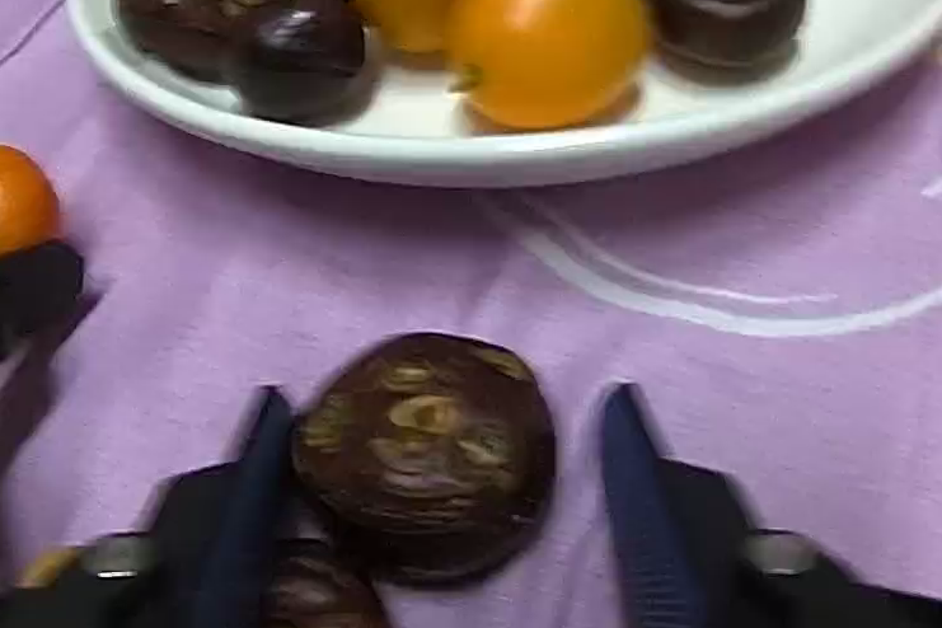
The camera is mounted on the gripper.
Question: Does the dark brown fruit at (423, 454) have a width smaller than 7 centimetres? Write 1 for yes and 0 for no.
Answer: 1

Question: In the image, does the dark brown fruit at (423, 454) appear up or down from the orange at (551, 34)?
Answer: down

